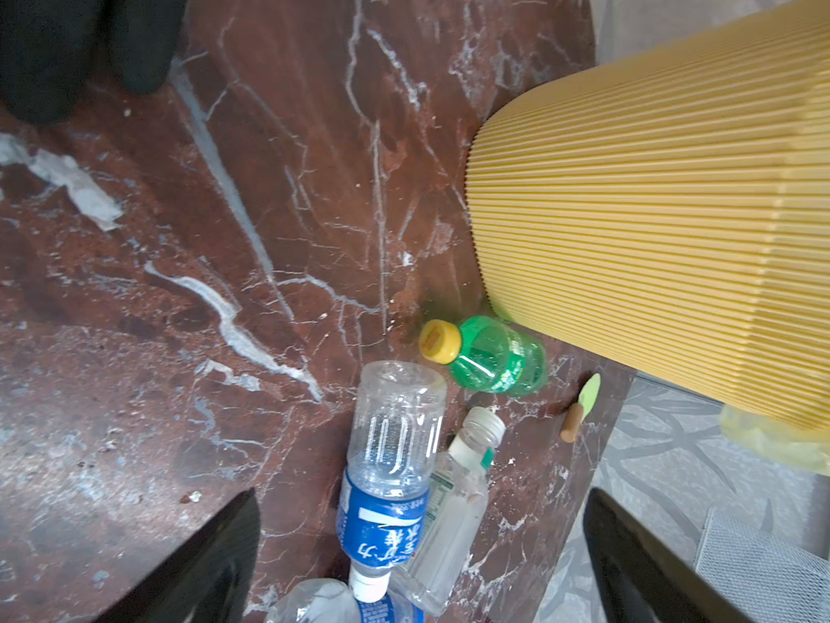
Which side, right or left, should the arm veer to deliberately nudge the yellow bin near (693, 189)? right
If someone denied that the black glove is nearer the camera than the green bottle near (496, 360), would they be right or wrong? wrong
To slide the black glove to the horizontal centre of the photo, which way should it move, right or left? right
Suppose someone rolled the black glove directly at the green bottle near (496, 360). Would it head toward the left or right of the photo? right
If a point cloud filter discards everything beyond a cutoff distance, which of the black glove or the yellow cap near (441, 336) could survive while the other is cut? the black glove
